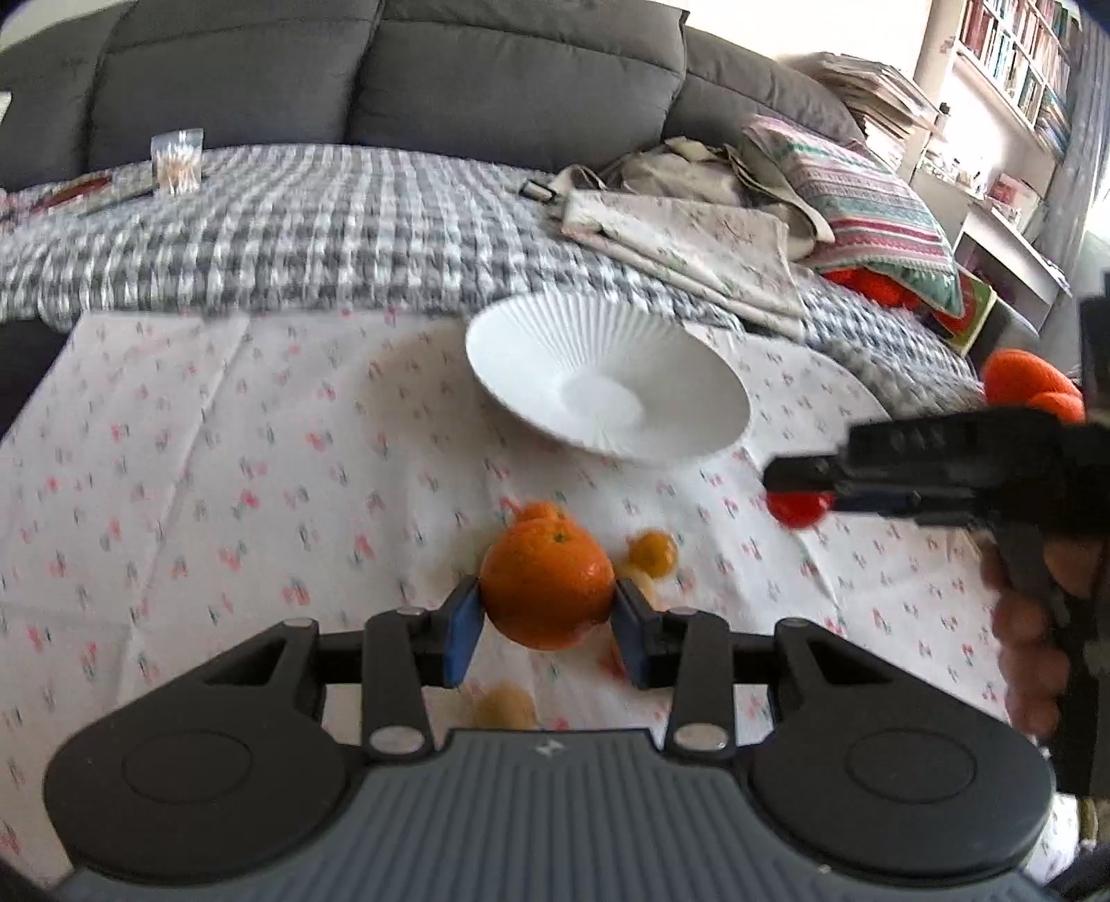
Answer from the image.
**Question:** Which side edge of the image, right or left, would the red tomato @ (796, 508) reach if pushed sideways along the longest route out?
**Answer:** Left.

**Question:** A rangefinder aimed at the orange @ (545, 577) accidentally measured the red tomato @ (796, 508) instead. Is the resulting reading for the orange @ (545, 577) too high or too low?
**Answer:** Too high.

